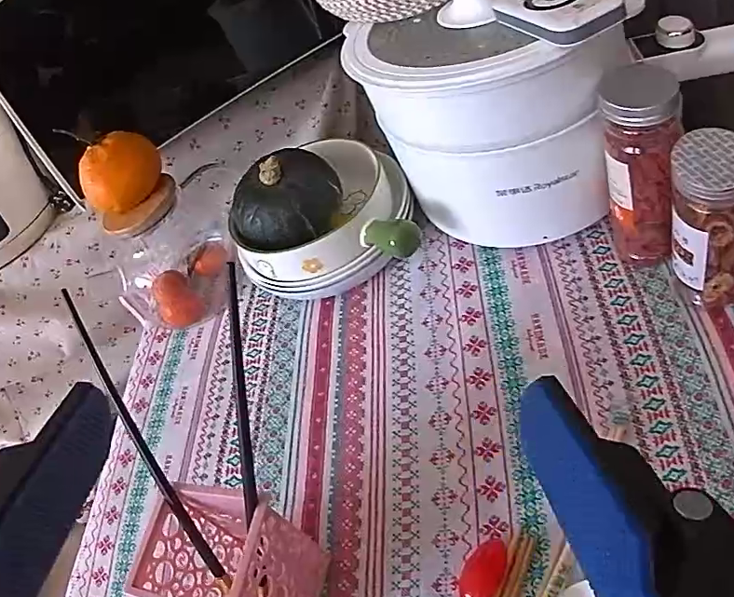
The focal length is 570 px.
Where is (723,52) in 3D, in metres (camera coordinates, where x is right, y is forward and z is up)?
(0.304, 0.379, 0.193)

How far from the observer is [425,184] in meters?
0.458

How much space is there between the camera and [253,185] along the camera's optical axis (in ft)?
1.597

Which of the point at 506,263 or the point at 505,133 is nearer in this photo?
the point at 505,133

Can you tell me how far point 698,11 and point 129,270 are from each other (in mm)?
627

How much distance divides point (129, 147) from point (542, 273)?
14.86 inches

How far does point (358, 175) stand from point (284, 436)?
0.776 ft

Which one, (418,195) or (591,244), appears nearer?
(591,244)

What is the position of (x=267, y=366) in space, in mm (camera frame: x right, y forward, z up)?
(-85, 490, -60)

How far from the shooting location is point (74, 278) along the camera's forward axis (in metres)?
0.662

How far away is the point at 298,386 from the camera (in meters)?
0.465

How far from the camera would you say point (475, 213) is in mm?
444

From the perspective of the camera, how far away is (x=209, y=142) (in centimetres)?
65.1

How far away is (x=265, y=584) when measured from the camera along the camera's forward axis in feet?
0.957

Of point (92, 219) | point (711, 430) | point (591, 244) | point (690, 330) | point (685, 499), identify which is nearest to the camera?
point (685, 499)

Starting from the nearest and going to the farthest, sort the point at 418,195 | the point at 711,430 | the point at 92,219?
the point at 711,430
the point at 418,195
the point at 92,219

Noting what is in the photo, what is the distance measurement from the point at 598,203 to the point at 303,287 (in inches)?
10.06

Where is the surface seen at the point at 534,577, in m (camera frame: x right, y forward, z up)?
(0.101, 0.304, -0.168)

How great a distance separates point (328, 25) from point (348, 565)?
0.557 metres

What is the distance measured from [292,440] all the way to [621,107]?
13.08 inches

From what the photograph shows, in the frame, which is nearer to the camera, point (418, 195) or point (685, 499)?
point (685, 499)

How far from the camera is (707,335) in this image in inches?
13.96

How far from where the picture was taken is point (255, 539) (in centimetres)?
27.8
